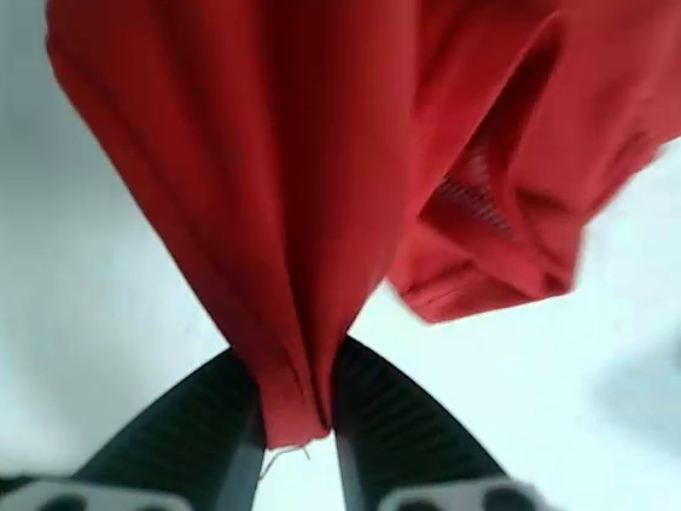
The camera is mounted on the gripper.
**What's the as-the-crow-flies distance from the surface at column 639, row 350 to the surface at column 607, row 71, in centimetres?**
11.2 centimetres

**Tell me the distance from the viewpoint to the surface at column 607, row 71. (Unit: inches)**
6.1 inches

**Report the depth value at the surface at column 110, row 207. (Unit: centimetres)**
19.4 centimetres

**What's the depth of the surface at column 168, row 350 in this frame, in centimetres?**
22.1 centimetres

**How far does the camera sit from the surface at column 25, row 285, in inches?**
8.3 inches

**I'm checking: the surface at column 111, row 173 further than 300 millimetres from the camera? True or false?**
false

